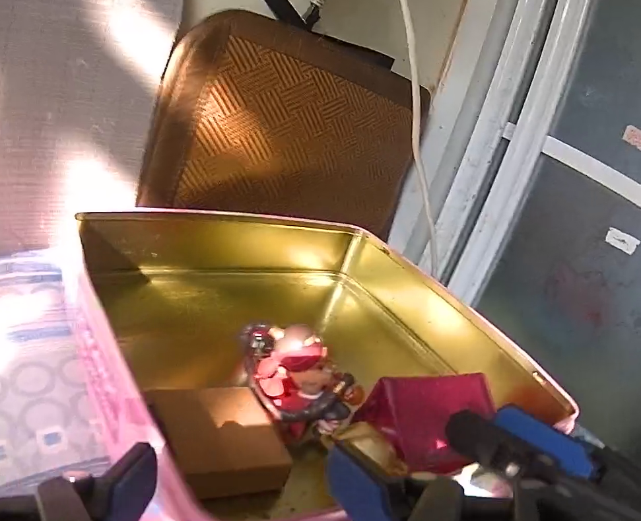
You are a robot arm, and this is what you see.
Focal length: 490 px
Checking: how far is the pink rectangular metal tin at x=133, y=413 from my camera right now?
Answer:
about 19.0 cm
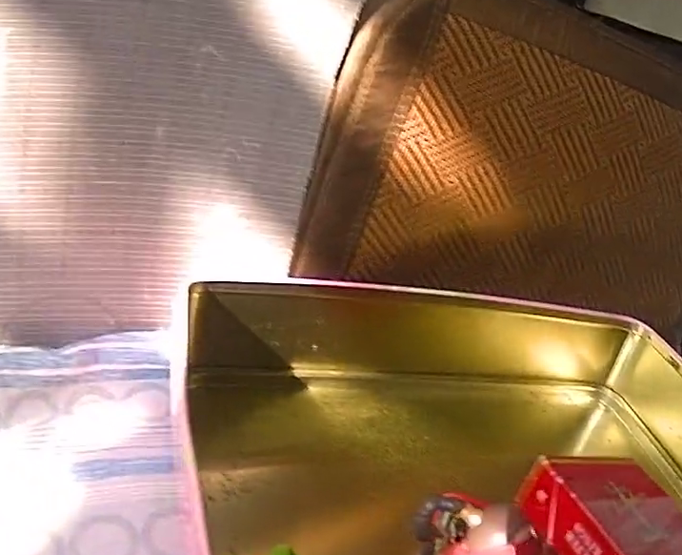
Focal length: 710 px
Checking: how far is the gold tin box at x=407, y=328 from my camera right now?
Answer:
about 42.9 cm
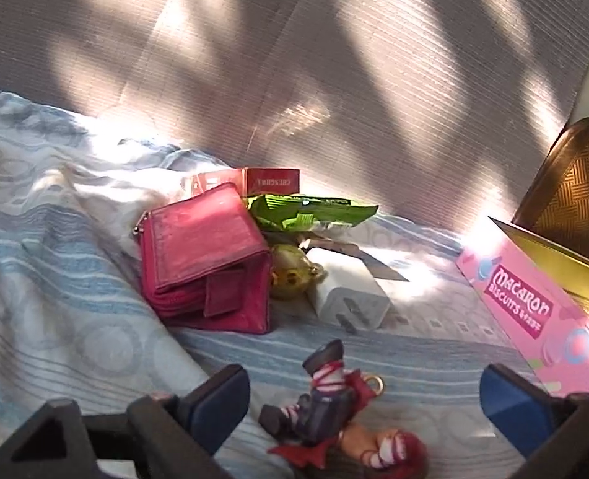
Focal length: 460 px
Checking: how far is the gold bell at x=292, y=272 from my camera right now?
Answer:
about 28.9 cm
